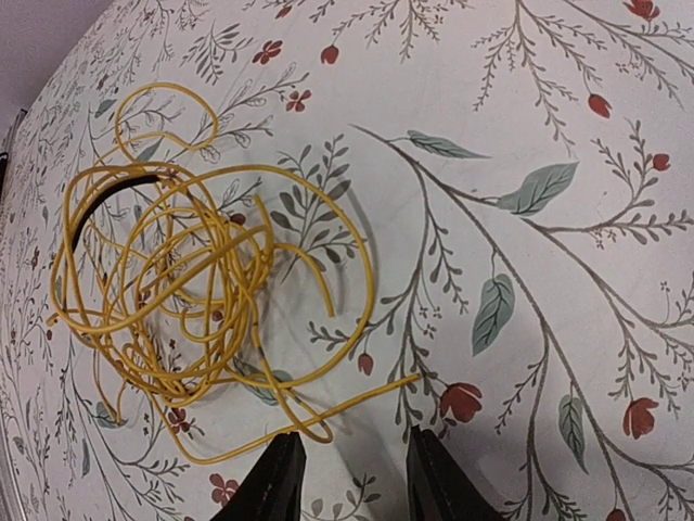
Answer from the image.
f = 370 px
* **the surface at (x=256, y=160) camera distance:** 146 mm
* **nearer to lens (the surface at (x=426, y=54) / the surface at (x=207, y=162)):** the surface at (x=426, y=54)
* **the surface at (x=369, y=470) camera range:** 99 mm
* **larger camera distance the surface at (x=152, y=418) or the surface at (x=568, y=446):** the surface at (x=152, y=418)
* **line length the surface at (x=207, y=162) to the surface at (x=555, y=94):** 146 mm
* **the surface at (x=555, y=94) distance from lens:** 103 mm
